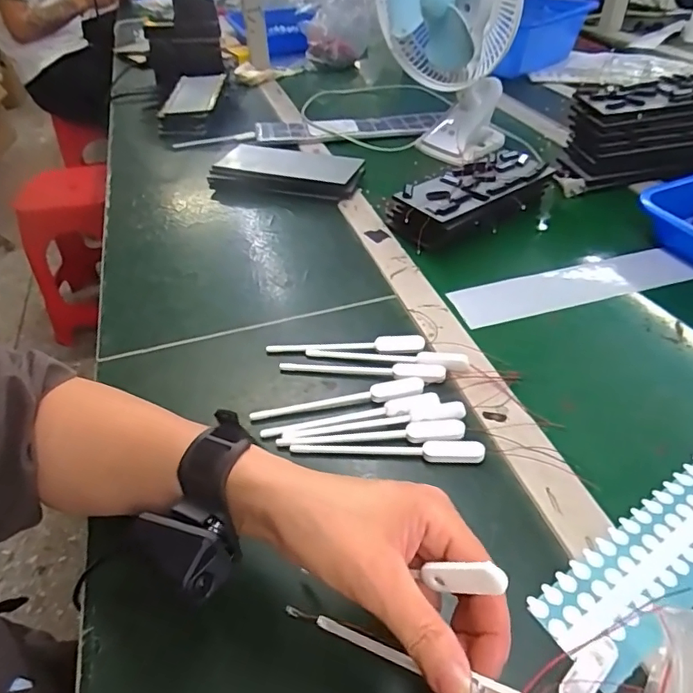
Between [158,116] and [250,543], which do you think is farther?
[158,116]

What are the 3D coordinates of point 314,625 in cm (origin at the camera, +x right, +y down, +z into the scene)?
(-1.9, 16.7, 30.8)

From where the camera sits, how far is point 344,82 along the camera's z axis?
1.170 m

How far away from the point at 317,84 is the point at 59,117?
42.06 inches

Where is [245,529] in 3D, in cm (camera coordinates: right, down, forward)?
(-5.4, 9.7, 27.5)

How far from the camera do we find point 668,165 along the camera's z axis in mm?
688

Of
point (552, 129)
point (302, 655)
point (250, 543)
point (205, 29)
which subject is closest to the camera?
point (302, 655)

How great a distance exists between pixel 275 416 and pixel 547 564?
0.736 feet

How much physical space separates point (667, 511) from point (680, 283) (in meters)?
0.299

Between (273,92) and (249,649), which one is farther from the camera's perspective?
(273,92)

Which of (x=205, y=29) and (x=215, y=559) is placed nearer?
(x=215, y=559)

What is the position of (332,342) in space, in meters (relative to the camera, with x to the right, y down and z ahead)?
(-0.014, -0.004, 0.486)

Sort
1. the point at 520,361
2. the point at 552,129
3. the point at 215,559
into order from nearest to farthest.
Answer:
the point at 215,559 → the point at 520,361 → the point at 552,129

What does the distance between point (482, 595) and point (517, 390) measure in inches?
9.16

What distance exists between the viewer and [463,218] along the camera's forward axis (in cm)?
57.1

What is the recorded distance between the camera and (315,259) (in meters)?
0.609

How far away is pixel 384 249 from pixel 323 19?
795 millimetres

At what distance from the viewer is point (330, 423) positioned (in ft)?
1.363

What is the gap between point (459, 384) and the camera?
0.442 meters

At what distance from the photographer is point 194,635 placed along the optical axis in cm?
30.7

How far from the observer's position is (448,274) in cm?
57.0

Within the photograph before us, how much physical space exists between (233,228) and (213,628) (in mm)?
475

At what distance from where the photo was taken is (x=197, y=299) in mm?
546
